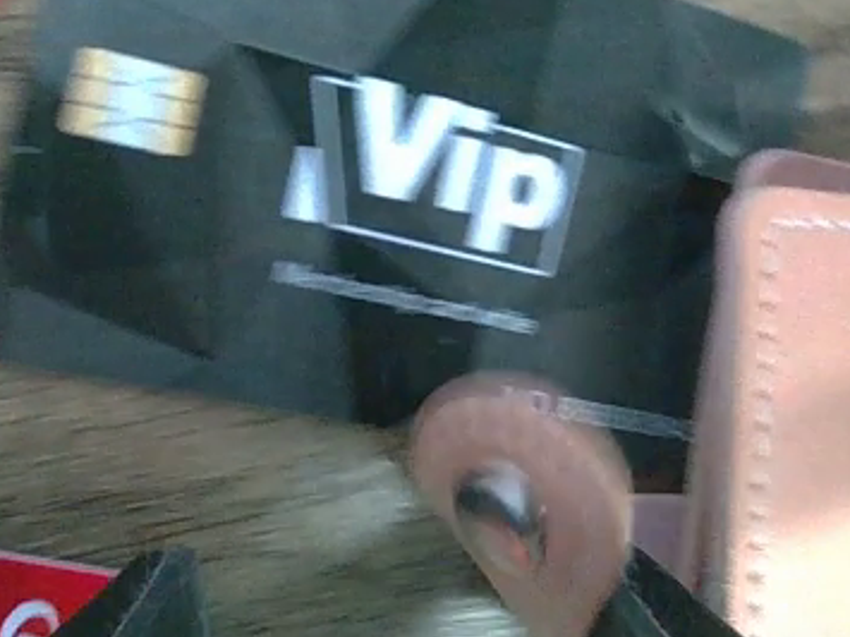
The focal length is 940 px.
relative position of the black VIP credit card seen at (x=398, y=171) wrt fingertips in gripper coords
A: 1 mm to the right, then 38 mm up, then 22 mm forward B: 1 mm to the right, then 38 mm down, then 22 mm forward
A
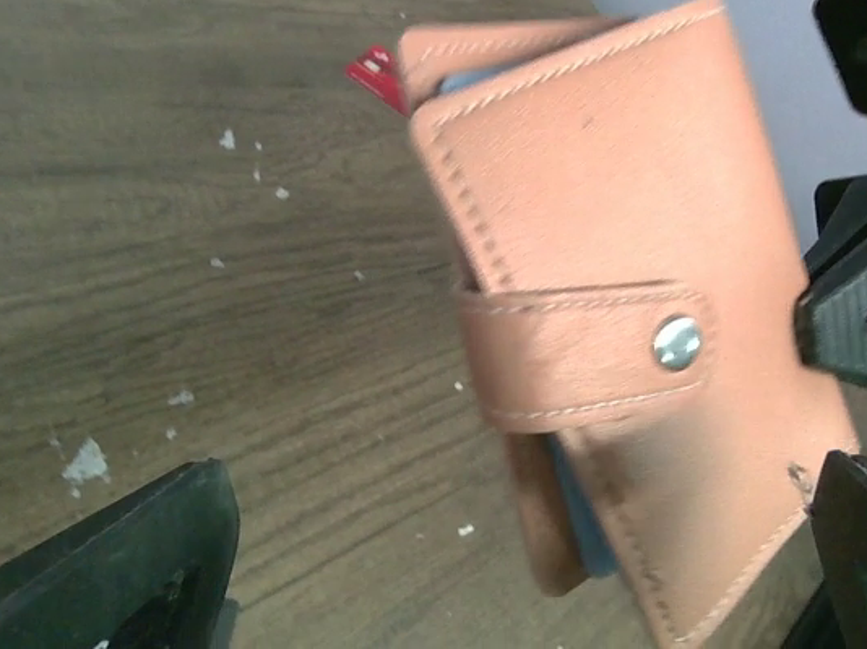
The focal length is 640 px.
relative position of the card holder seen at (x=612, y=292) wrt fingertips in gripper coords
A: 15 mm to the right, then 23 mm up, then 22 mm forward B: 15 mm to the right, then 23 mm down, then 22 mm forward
A
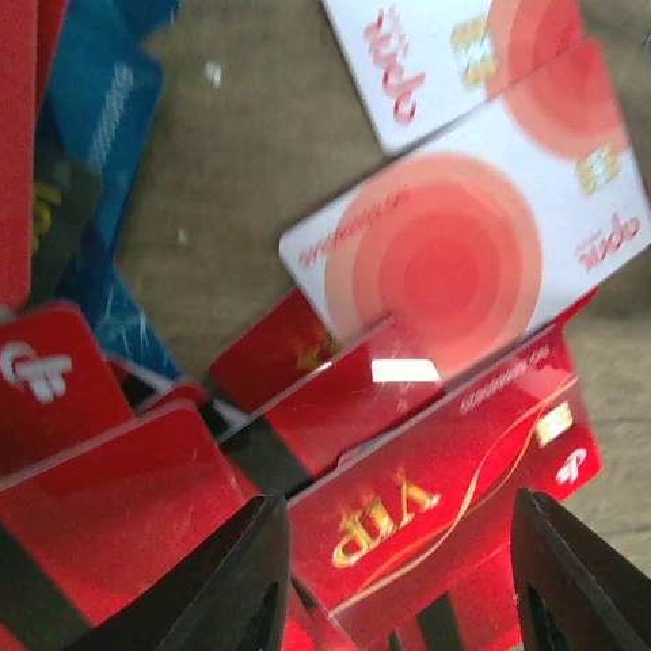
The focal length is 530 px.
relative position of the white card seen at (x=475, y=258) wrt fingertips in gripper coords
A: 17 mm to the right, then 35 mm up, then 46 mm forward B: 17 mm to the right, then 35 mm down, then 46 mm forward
A
